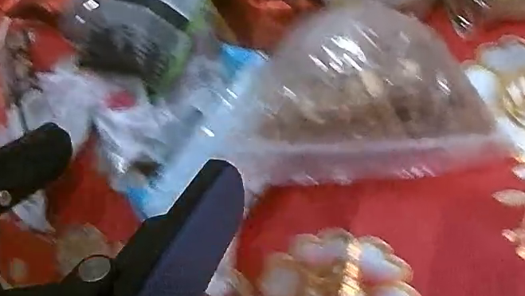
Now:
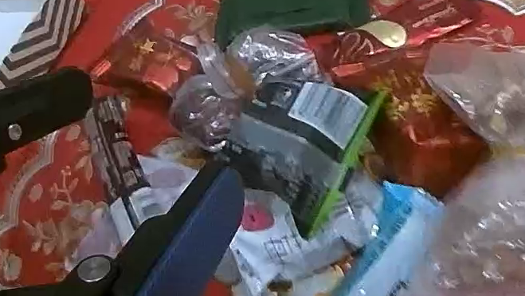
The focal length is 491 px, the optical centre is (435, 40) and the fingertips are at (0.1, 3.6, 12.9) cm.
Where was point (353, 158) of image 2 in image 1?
[199, 28]
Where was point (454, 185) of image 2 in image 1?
[282, 38]
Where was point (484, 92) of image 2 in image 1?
out of view
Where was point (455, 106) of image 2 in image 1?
out of view
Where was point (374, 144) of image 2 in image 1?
[221, 14]
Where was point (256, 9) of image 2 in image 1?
out of view
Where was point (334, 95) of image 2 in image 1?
out of view
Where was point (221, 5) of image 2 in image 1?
out of view
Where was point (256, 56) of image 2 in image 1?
out of view
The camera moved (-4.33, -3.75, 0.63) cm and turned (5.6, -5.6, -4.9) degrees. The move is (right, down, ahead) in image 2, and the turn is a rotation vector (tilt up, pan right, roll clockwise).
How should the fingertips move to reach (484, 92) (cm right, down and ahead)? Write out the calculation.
In image 1: out of view, so can't triangulate
Depth ≈ 17.9 cm
Right of the camera = (x − centre x) × depth ÷ focal length = (484 − 435) × 17.9 ÷ 491 = 1.8 cm
Down from the camera = (y − centre y) × depth ÷ focal length = (92 − 40) × 17.9 ÷ 491 = 1.9 cm
From the fingertips = (right, down, depth) − fingertips = (1.8, 1.9, 17.9) − (0.1, 3.6, 12.9) = (1.7, -1.7, 5.0) cm
Between the fingers? no
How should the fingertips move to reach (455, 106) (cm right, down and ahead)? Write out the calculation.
In image 1: out of view, so can't triangulate
Depth ≈ 17.8 cm
Right of the camera = (x − centre x) × depth ÷ focal length = (455 − 435) × 17.8 ÷ 491 = 0.7 cm
Down from the camera = (y − centre y) × depth ÷ focal length = (106 − 40) × 17.8 ÷ 491 = 2.4 cm
From the fingertips = (right, down, depth) − fingertips = (0.7, 2.4, 17.8) − (0.1, 3.6, 12.9) = (0.6, -1.2, 4.9) cm
Between the fingers? no
